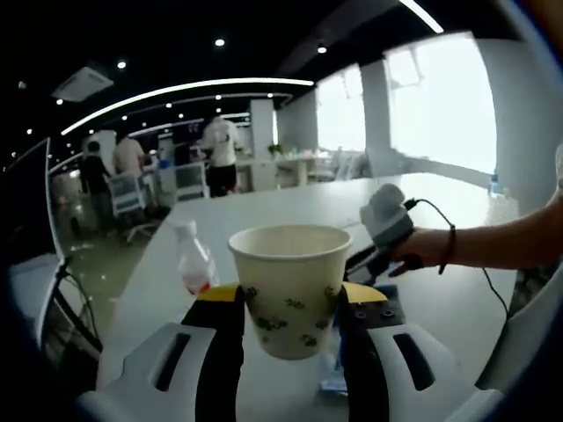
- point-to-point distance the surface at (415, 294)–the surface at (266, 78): 4.43 m.
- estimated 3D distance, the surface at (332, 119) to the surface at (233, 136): 2.46 m.
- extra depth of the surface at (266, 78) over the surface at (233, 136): 0.96 m.
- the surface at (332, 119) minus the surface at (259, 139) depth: -1.59 m.
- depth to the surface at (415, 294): 0.27 m.
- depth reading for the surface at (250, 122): 5.40 m.
